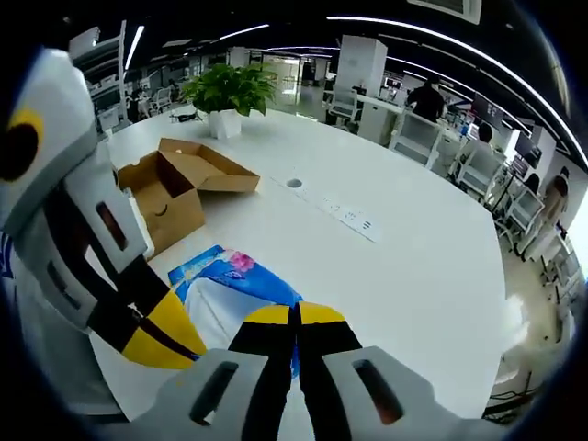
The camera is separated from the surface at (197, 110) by 1.162 m.
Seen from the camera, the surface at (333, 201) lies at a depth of 0.460 m.
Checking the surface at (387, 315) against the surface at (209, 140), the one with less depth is the surface at (387, 315).
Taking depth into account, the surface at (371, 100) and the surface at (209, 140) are 2.952 m apart.
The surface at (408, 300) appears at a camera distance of 0.276 m.
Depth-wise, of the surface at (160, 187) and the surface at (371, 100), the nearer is the surface at (160, 187).
